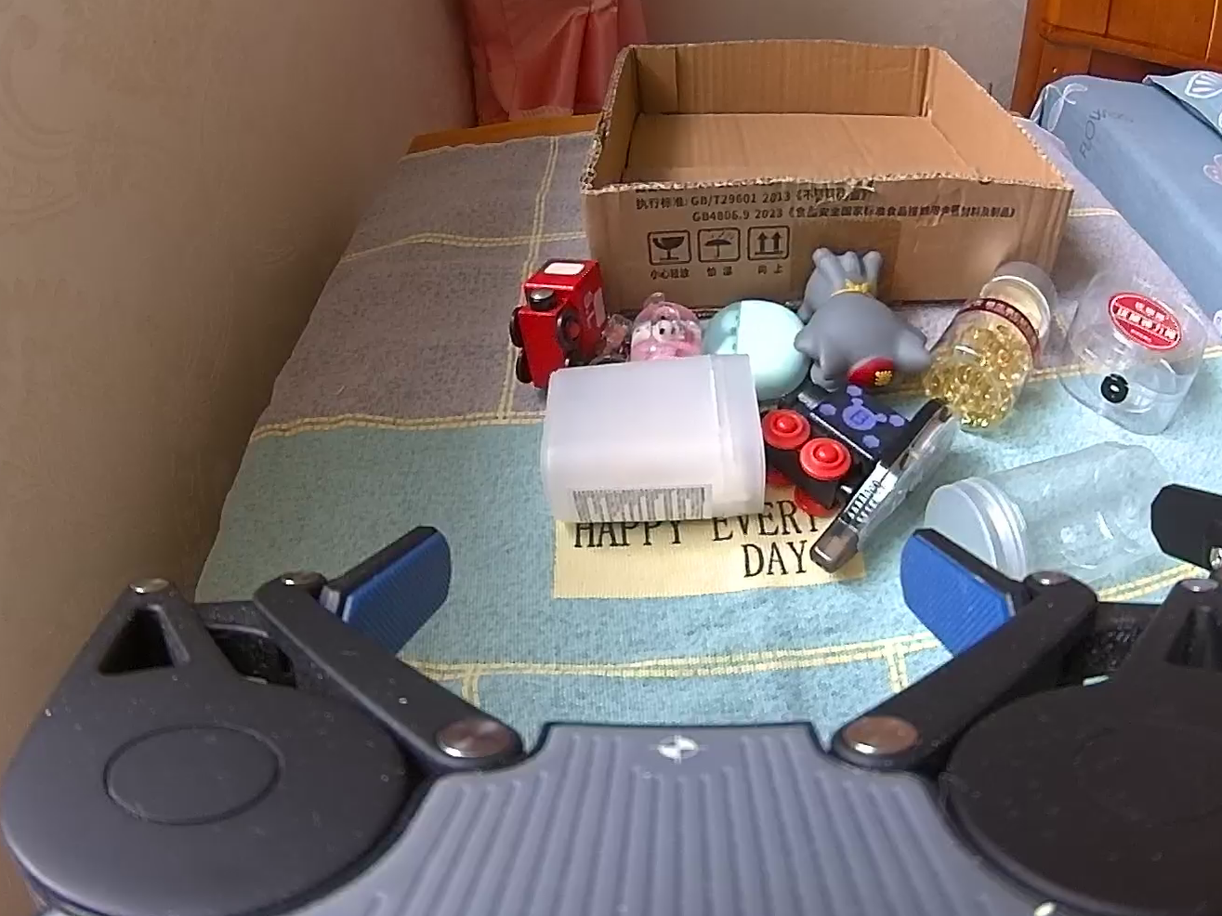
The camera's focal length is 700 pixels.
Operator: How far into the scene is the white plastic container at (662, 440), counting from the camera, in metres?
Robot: Approximately 0.252m
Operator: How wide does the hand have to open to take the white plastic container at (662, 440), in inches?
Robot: Approximately 3.2in
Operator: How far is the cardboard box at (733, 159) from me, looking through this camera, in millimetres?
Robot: Approximately 457mm
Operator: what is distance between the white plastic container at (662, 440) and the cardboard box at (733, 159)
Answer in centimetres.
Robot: Approximately 27.0cm
